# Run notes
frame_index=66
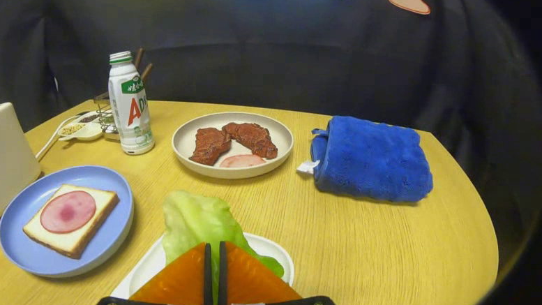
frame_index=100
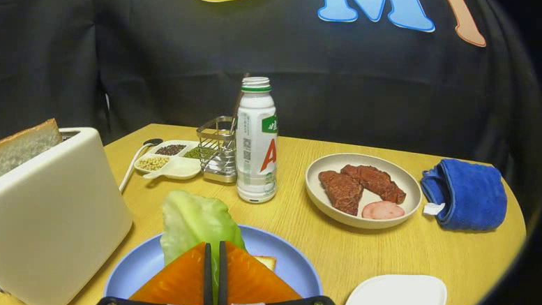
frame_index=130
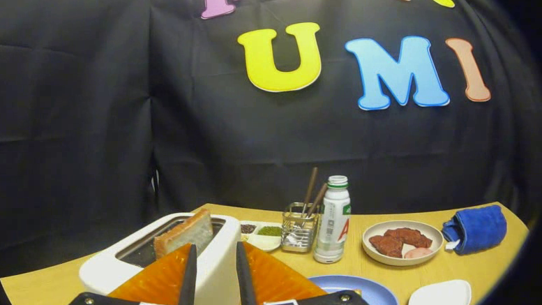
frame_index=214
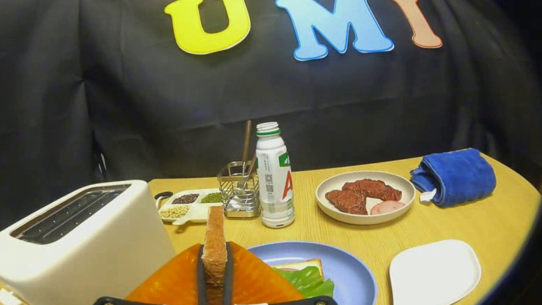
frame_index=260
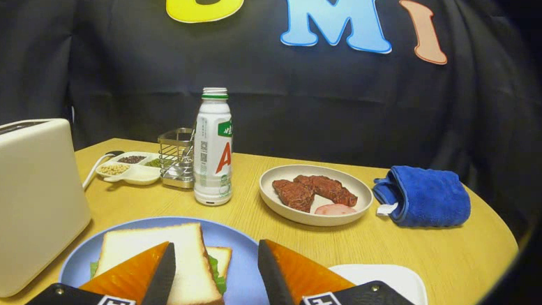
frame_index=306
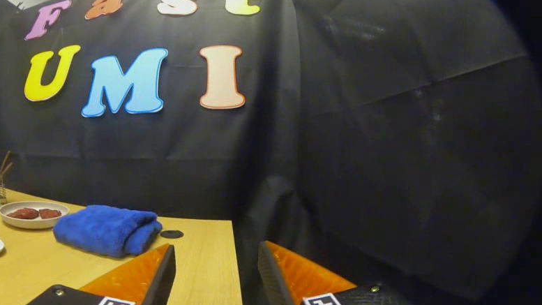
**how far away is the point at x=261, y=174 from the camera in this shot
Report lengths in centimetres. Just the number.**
85.0

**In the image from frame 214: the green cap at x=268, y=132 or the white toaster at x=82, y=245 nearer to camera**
white toaster

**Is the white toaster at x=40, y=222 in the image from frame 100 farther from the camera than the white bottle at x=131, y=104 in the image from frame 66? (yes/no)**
No.

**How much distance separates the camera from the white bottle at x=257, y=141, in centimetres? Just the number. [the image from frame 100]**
30.8

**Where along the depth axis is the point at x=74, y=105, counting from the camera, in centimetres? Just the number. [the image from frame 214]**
66.1

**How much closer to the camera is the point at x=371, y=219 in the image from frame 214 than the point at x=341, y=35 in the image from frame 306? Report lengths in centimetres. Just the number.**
33.3

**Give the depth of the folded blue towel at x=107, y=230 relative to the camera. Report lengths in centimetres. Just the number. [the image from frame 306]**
30.7

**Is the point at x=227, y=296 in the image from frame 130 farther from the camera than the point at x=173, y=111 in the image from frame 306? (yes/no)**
No.

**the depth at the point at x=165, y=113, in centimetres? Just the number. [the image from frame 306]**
73.6

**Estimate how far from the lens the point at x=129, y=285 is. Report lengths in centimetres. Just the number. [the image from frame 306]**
7.4

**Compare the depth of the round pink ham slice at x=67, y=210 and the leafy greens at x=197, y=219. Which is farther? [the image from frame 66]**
round pink ham slice

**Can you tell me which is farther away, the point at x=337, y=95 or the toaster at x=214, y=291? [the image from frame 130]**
point at x=337, y=95

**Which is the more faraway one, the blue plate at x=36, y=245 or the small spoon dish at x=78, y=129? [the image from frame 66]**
small spoon dish

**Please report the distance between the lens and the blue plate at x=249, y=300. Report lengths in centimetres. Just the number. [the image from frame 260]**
17.4

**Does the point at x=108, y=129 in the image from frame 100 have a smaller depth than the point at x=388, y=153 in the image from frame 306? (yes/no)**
No.

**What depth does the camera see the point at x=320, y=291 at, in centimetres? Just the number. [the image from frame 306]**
8.5

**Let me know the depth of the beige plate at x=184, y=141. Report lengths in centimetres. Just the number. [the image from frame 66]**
39.2

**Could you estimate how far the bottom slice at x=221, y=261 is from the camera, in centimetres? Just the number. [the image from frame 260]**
20.9

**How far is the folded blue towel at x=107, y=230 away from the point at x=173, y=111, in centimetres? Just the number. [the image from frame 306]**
55.1

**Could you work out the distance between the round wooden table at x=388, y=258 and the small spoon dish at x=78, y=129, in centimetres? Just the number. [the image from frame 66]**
65.9

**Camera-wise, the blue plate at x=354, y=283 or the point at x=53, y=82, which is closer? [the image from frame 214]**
blue plate at x=354, y=283

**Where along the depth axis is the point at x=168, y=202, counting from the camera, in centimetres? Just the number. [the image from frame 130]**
96.2

